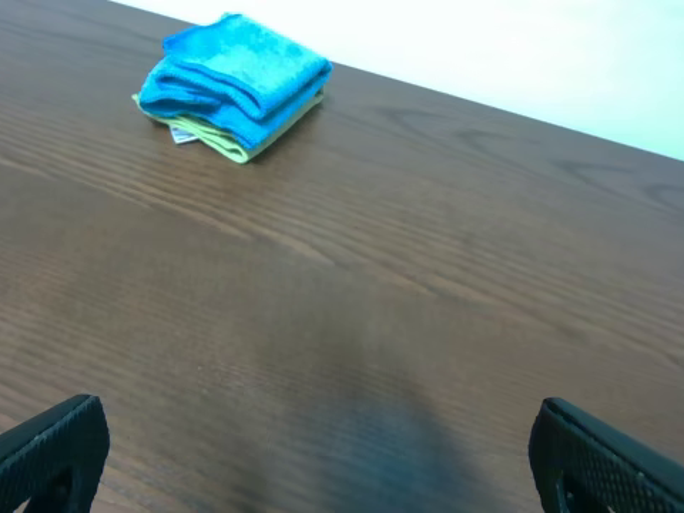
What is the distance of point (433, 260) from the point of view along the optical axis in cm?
35.1

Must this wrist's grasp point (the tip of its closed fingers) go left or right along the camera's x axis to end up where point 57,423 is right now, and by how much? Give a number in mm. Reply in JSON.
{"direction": "left", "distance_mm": 42}

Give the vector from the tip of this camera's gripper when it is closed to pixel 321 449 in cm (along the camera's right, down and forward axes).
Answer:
(-0.4, 6.2, 13.4)

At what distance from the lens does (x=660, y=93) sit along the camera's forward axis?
549 millimetres

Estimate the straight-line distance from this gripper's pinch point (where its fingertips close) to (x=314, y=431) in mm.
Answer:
151

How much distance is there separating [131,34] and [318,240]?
0.38 meters

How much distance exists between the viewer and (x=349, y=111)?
493 millimetres

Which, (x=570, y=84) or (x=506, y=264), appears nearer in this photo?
(x=506, y=264)

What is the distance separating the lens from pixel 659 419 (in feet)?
0.95

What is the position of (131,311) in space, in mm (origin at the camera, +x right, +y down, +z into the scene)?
(-122, 32, 261)

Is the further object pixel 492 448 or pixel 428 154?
pixel 428 154

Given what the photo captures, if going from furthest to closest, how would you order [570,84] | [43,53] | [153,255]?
1. [570,84]
2. [43,53]
3. [153,255]

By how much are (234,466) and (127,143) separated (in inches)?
11.04

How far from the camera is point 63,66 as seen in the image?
438mm

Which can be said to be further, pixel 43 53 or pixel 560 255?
pixel 43 53

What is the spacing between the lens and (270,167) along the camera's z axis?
0.39 meters

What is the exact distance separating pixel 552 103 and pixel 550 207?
0.21m

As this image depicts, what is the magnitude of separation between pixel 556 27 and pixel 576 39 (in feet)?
0.09

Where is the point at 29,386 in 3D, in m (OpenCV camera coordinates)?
(-0.154, 0.064, 0.217)

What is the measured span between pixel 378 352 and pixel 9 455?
0.748ft

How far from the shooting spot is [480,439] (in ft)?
0.83

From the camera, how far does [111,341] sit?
0.24m

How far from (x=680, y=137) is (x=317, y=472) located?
1.968 ft

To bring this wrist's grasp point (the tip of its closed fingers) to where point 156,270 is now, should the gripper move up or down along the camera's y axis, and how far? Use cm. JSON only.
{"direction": "up", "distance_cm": 2.5}

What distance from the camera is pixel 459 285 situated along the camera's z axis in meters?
0.34

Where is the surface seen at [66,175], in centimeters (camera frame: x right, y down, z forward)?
(-20.4, -6.0, 32.9)

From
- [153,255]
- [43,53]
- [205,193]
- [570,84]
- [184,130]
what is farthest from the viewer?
[570,84]
